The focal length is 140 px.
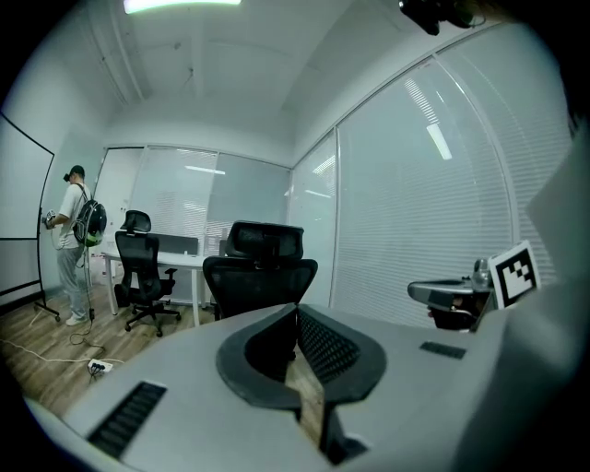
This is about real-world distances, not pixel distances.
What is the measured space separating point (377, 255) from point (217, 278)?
3.136 feet

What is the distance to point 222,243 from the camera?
1.941 meters

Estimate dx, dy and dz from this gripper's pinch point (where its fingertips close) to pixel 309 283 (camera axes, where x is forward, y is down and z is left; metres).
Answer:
(0.585, 0.192, -0.064)

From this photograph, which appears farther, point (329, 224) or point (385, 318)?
point (329, 224)

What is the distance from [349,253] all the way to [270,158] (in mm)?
2115

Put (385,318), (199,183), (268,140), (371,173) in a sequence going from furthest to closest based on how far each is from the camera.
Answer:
(268,140)
(199,183)
(371,173)
(385,318)

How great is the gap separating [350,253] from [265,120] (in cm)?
284.0

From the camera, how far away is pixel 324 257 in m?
1.376

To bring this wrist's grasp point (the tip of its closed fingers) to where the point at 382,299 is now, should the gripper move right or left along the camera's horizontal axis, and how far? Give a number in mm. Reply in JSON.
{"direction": "right", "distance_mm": 565}

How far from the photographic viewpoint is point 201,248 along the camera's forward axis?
181.4 cm

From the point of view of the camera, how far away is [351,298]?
1.019 metres

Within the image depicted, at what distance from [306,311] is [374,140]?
131.2cm

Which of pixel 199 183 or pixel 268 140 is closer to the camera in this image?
pixel 199 183

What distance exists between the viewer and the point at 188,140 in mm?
1662

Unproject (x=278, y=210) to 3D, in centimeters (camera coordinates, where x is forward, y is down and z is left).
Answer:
(231.0, -42.9, 27.8)

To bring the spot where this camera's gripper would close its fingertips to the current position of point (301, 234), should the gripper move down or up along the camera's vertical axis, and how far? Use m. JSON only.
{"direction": "up", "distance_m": 0.060}

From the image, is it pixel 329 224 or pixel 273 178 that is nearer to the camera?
pixel 329 224

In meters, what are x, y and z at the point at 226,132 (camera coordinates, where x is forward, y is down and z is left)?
(1.922, -1.788, 1.186)

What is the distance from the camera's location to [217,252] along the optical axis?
1908 millimetres

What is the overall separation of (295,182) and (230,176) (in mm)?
1045

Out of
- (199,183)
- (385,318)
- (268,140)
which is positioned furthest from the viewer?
(268,140)

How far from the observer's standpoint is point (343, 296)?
3.617 ft

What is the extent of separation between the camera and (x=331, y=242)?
1310 mm

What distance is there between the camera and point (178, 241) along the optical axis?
167.0 centimetres

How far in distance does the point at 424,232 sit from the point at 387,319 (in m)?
0.579

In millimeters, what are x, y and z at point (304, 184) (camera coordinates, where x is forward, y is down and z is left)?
(1915, -733, -133)

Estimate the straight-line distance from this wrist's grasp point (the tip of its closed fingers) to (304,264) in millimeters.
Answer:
536
